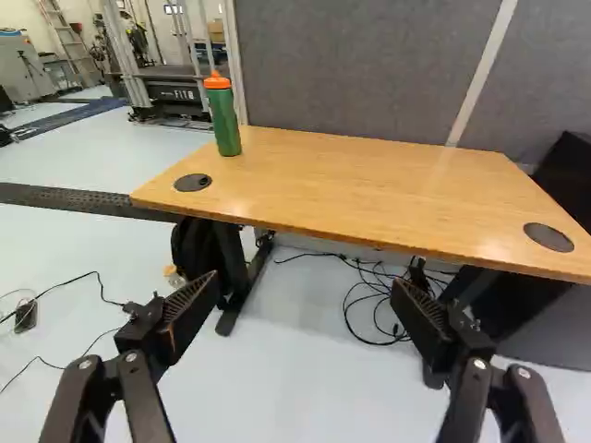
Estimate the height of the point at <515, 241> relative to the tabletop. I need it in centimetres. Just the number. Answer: 0.0
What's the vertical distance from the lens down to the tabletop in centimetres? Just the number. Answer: 31.6
